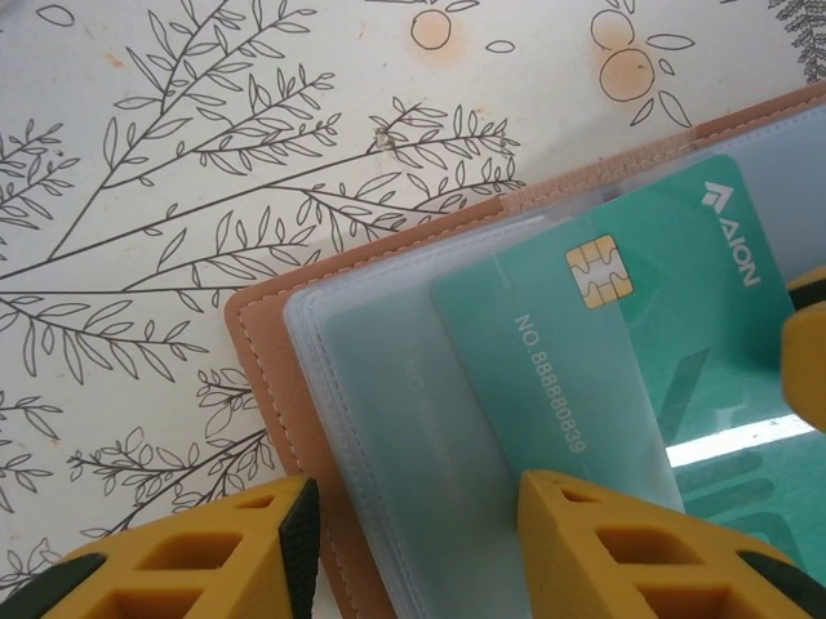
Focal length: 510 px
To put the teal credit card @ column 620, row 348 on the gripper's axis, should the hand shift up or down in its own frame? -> Up
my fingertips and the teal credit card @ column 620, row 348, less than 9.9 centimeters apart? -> Yes
